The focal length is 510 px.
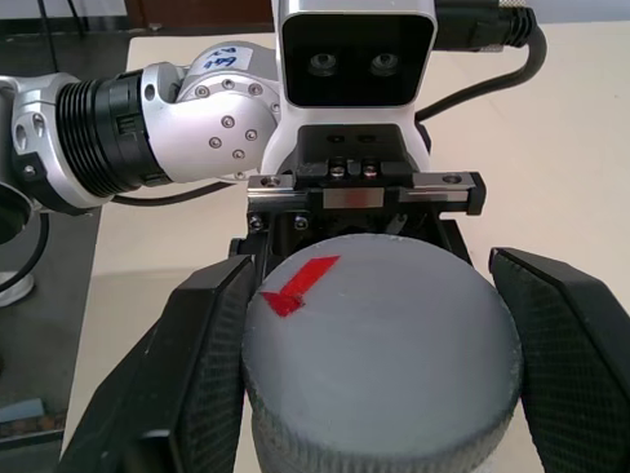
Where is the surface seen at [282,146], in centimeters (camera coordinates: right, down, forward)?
(-1.2, -3.3, 18.9)

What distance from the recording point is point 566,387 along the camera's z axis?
2.86 inches

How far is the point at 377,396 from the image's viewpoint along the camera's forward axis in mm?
79

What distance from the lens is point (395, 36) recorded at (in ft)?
0.442

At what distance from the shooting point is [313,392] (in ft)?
0.262

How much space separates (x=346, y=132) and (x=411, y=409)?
111 millimetres

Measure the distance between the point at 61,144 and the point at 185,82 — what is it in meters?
0.064

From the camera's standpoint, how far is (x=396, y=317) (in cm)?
8.9

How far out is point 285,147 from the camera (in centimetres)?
18.8

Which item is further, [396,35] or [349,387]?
[396,35]

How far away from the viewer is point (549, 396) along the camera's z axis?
7.8 cm

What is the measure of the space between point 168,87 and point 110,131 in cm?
3.3

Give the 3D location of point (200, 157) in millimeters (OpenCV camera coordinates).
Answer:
(-53, -38, 243)

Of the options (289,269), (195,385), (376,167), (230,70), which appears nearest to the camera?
(195,385)

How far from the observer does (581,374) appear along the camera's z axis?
6.8cm

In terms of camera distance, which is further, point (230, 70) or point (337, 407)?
point (230, 70)

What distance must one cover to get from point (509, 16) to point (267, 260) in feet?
0.329

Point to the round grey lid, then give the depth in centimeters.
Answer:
(382,341), 8.6 centimeters
